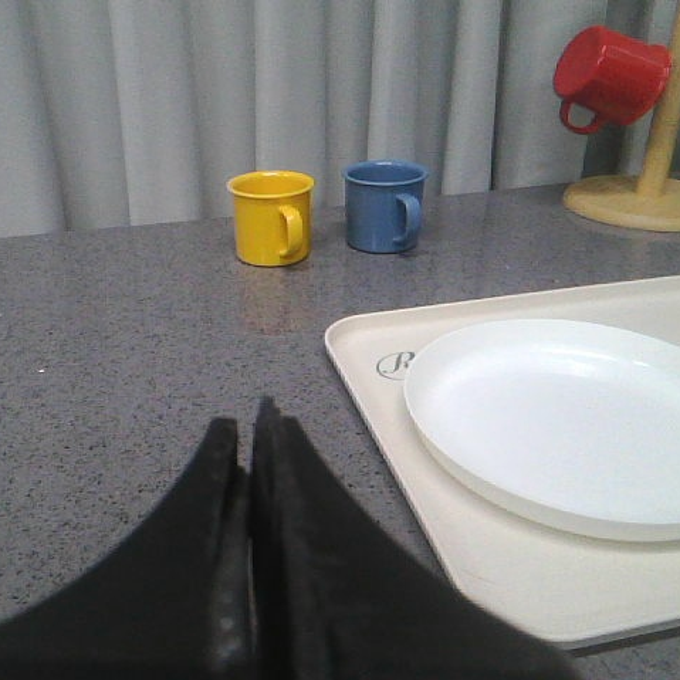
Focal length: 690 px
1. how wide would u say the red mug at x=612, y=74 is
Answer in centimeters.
9
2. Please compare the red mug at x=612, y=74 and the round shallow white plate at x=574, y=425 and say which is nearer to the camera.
round shallow white plate
